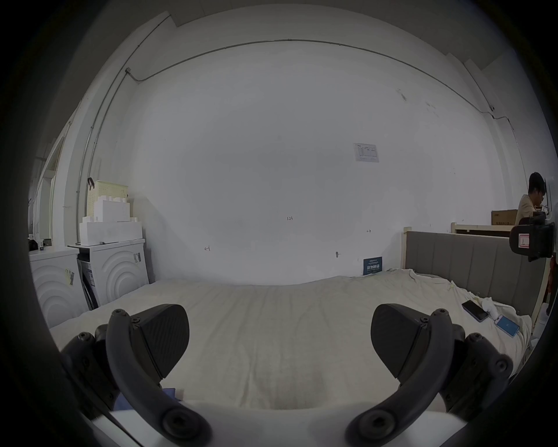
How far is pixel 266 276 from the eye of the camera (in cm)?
117.8

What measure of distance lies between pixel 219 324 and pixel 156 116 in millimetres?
2029

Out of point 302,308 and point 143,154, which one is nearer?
point 302,308

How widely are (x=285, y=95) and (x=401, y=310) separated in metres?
1.62

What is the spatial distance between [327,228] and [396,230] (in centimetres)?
62.1

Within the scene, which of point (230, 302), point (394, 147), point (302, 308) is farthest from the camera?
point (394, 147)

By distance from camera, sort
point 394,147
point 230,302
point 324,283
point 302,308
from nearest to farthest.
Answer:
1. point 302,308
2. point 230,302
3. point 324,283
4. point 394,147

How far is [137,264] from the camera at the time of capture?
97.8cm

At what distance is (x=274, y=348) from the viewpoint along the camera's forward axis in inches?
18.00

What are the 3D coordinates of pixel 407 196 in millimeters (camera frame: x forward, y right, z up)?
(1146, 1121, 241)

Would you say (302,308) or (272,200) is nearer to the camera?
(302,308)

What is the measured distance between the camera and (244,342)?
0.49 metres

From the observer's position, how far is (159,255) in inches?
47.78

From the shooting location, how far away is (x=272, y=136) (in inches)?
46.36

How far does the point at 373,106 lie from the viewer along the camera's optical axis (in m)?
1.14

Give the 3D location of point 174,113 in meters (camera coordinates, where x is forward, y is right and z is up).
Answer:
(1.197, -1.062, 1.113)

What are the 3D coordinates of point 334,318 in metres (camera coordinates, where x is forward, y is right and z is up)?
(0.614, 0.235, -0.406)

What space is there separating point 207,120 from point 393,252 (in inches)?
77.20

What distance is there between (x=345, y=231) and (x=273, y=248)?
550 mm

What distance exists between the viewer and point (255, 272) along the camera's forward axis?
118.1cm

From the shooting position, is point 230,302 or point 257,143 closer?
point 230,302

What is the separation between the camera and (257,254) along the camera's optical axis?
3.880ft

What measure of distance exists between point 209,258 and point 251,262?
33.8cm
